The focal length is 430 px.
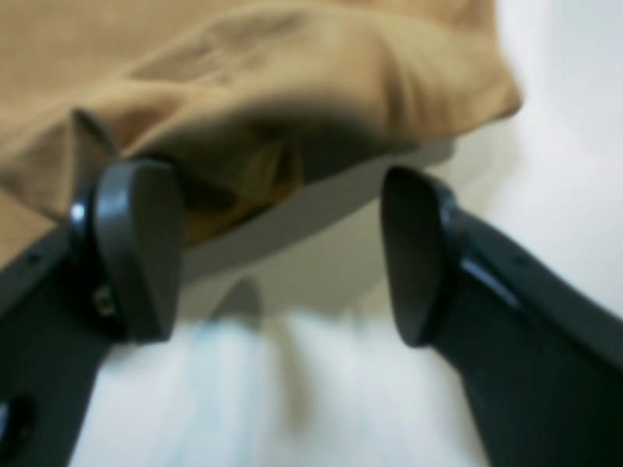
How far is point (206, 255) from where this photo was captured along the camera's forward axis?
0.167 meters

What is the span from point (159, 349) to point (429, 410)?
0.386 feet

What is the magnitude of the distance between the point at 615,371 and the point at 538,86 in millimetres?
182

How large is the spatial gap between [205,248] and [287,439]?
84mm

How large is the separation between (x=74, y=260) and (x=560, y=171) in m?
0.207

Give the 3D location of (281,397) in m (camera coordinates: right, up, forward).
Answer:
(-0.013, -0.066, 0.172)

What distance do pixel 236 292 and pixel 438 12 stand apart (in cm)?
13.5

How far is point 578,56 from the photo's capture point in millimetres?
207

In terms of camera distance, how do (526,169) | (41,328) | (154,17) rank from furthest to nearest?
(526,169)
(154,17)
(41,328)

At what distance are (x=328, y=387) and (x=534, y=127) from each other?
0.489 ft

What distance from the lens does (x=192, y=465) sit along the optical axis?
0.163 meters

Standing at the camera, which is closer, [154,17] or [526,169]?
[154,17]

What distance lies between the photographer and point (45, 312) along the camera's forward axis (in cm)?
6.8

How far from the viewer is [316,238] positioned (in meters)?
0.177

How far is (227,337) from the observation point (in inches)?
6.60

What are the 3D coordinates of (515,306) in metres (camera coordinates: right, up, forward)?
(0.032, -0.012, 0.070)

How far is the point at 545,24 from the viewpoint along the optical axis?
203 mm

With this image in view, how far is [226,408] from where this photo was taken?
0.547 ft

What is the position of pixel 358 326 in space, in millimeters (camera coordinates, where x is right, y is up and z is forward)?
(19, -39, 181)

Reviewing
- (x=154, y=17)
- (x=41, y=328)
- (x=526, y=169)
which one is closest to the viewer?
(x=41, y=328)

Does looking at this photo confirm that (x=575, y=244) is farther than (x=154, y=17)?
Yes

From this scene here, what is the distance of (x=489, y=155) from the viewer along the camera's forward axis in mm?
196

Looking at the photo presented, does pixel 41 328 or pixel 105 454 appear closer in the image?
pixel 41 328
